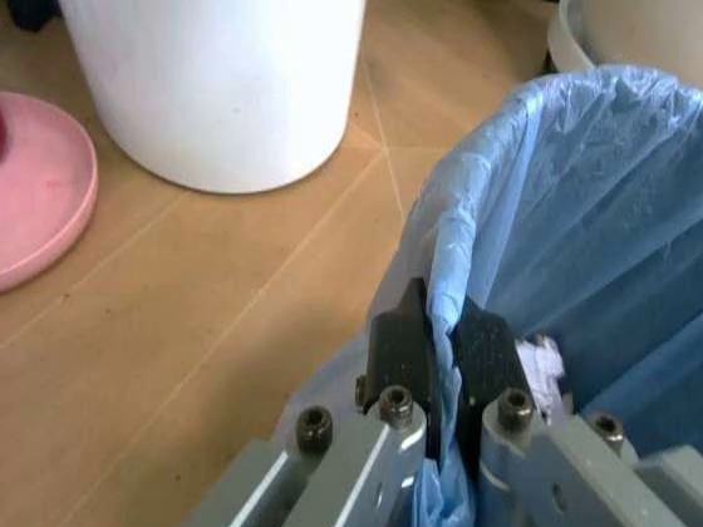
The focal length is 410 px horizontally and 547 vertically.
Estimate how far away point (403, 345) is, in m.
0.103
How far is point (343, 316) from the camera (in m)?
0.484
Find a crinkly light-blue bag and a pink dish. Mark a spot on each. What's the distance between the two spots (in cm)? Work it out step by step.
Crinkly light-blue bag: pixel (620, 213), depth ≈ 20.7 cm
Pink dish: pixel (48, 162), depth ≈ 45.8 cm
Gap across the image ≈ 52.3 cm
Depth gap = 45.8 - 20.7 = 25.1 cm
Distance = √(gap across the image² + depth gap²) = √(52.3² + 25.1²) = 58.0 cm
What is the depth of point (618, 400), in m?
0.269
